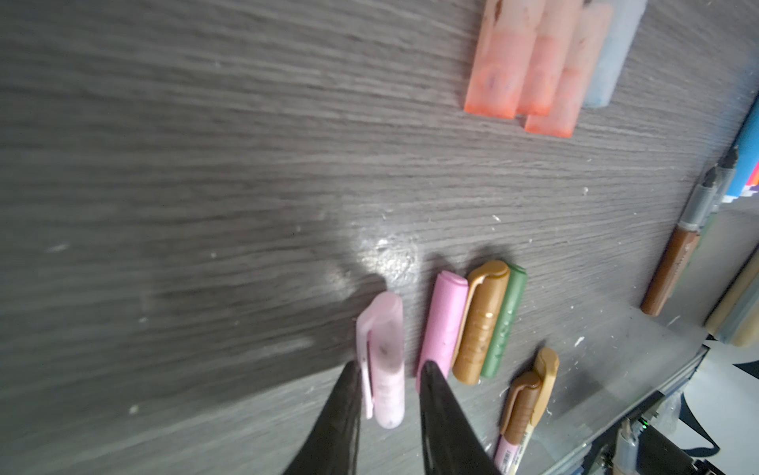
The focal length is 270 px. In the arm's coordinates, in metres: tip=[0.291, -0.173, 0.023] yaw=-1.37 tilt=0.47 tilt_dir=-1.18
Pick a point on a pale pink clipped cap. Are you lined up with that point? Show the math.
Pale pink clipped cap: at (384, 329)
Spot straight below the gripper: (384, 377)
Error right in the picture ≈ 0.002 m
Error up in the picture ≈ 0.018 m
Picture right, in the arm's axes = (cos(yaw), sin(yaw)) = (cos(-1.37), sin(-1.37)) = (0.199, -0.980)
Picture up, in the arm's axes = (-sin(yaw), cos(yaw)) = (0.980, 0.199)
Move = error right × picture right + error up × picture up = 0.002 × (0.199, -0.980) + 0.018 × (0.980, 0.199) = (0.018, 0.002) m
Target = tip + move = (0.291, -0.173) + (0.018, 0.002) = (0.309, -0.171) m
Length of the move = √(0.018² + 0.002²) = 0.018 m
Lined up (within 0.02 m)? 0.018 < 0.02, so yes
